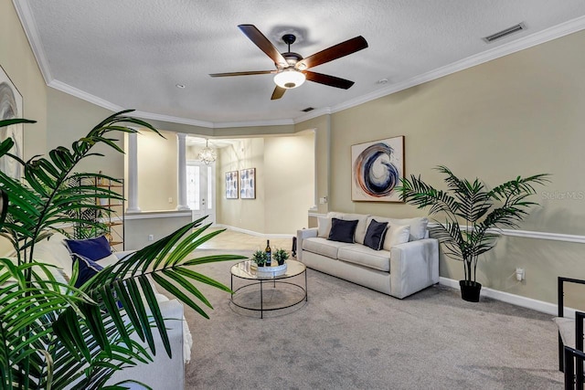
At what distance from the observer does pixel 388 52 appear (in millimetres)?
3225

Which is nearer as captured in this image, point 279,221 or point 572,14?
point 572,14

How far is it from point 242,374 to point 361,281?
2.04 meters

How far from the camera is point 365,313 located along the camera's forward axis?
288 centimetres

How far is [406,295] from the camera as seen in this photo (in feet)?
10.7

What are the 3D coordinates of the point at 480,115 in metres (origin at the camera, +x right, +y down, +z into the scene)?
(2.19, -0.93, 3.36)

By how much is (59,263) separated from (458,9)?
374cm

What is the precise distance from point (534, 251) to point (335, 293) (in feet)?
6.99

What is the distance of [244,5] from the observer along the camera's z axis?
7.87ft

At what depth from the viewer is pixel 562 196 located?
2791 mm

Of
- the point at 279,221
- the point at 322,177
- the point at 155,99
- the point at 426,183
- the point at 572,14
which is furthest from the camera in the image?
the point at 279,221

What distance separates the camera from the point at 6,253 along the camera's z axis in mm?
2146

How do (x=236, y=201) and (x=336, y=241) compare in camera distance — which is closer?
(x=336, y=241)

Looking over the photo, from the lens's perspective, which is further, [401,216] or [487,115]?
[401,216]

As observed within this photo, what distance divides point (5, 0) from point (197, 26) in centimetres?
133

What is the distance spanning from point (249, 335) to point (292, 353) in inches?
18.0

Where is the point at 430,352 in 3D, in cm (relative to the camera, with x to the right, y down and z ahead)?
(106, 121, 221)

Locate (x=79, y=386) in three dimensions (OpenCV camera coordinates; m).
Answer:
(-0.65, 0.59, 0.88)

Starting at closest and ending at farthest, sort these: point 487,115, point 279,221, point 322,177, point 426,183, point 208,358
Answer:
point 208,358 < point 487,115 < point 426,183 < point 322,177 < point 279,221

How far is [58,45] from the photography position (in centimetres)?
296

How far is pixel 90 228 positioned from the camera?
11.9ft

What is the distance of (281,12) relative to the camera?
8.18ft

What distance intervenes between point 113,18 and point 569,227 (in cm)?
464
